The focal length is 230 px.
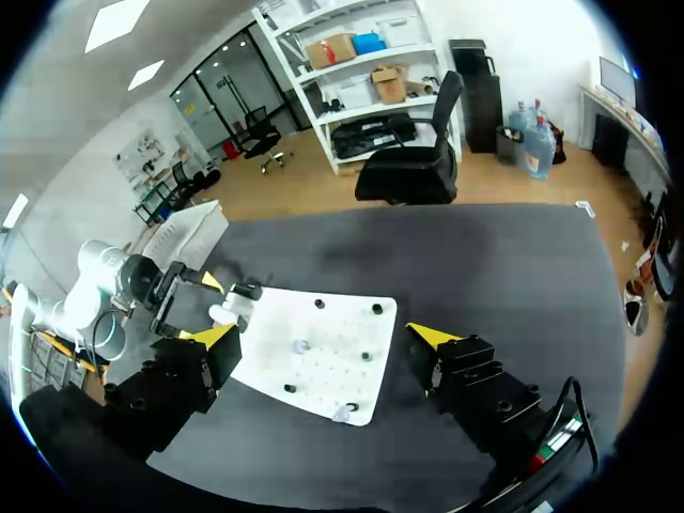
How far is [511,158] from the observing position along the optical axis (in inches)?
49.95

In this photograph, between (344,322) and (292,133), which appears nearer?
(344,322)

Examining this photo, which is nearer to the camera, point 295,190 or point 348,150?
point 348,150

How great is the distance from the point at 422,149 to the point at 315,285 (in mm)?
1153

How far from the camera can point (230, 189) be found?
3.10 meters

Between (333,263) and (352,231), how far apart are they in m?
0.07

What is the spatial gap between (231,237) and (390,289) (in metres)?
0.43

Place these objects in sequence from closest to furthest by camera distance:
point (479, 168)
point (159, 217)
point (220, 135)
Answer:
point (479, 168) → point (159, 217) → point (220, 135)

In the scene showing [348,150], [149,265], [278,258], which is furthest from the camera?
[348,150]

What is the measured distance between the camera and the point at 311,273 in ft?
1.18

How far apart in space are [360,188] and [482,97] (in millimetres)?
1426

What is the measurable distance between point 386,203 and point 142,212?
389.5cm

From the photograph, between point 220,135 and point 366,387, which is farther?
point 220,135

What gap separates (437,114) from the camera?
0.83 m

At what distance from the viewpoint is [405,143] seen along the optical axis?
172.7 cm

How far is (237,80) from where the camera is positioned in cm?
299.1

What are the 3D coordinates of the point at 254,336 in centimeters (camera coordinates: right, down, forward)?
(-11.2, 13.0, 30.9)

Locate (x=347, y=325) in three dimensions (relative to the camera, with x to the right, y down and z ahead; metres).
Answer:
(0.023, 0.094, 0.270)

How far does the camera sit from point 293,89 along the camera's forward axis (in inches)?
124.11

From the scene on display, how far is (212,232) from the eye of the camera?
0.54m

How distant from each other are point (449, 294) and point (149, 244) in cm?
86.8

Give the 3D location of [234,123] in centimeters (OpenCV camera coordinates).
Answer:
(-187.5, -249.2, 369.1)

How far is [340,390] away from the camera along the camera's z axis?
0.22 m
